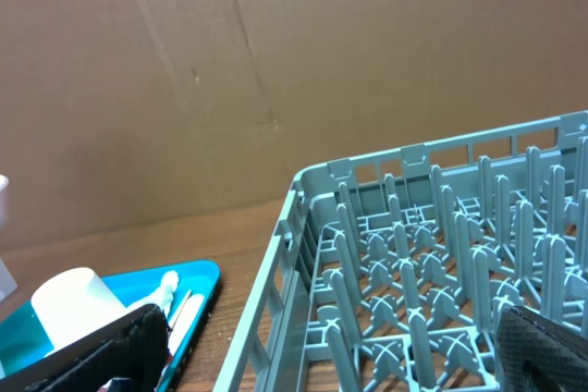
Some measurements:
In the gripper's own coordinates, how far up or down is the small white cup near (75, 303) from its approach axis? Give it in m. It's 0.176 m down in the gripper's frame.
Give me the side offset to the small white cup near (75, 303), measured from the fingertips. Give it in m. About 0.261 m left.
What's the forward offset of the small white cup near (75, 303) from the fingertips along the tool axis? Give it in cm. Still 20.3 cm.
